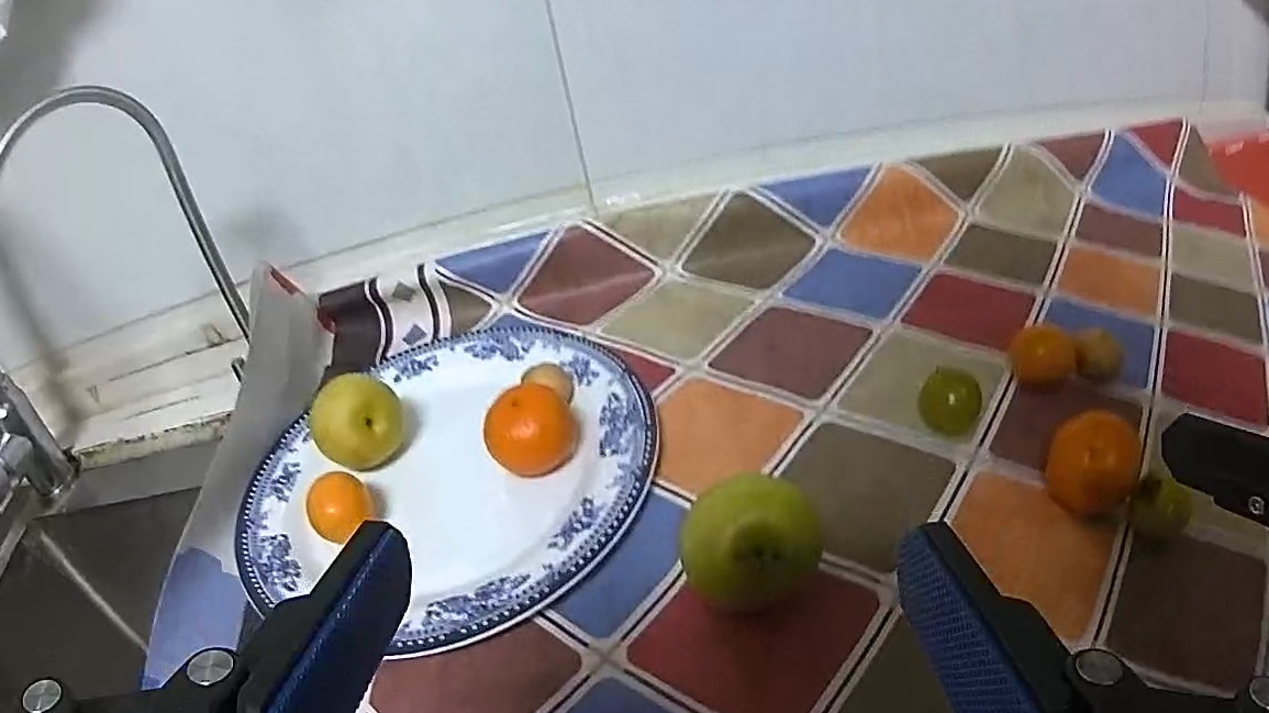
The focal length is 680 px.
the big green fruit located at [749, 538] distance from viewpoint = 0.208 meters
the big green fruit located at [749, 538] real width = 0.047 meters
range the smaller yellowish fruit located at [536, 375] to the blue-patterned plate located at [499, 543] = 0.091 meters
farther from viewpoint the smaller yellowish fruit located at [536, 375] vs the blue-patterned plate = the smaller yellowish fruit
